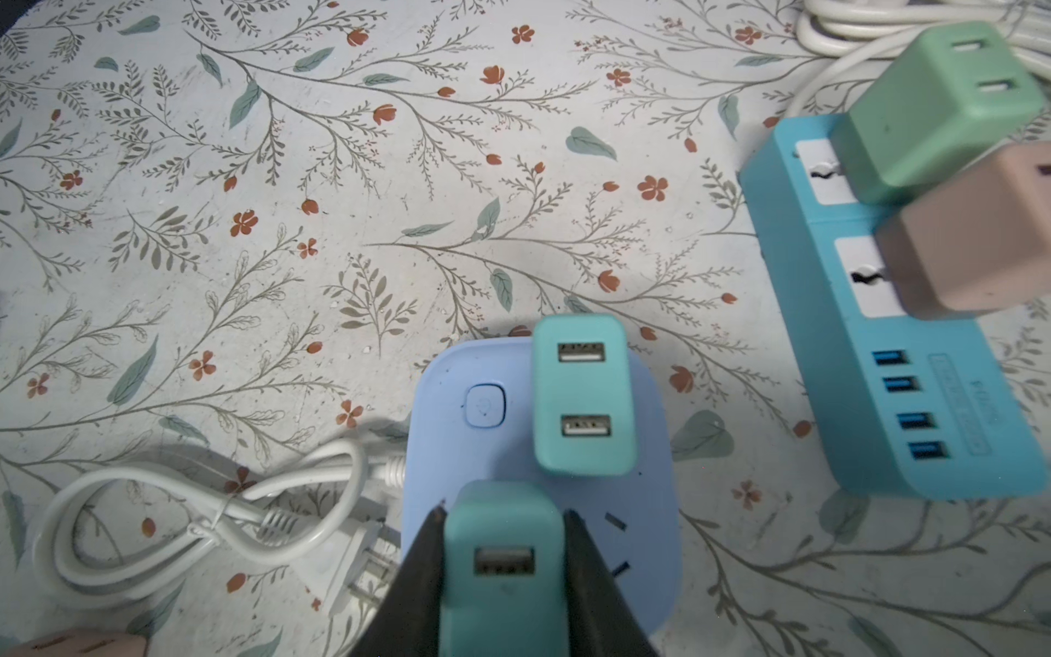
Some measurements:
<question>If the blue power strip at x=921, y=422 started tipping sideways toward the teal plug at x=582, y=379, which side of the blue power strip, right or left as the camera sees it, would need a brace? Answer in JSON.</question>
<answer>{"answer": "left"}</answer>
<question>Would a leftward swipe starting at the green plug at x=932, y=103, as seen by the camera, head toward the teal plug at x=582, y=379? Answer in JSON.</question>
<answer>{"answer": "yes"}</answer>
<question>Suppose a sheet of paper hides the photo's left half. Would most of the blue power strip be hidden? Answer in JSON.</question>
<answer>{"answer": "no"}</answer>
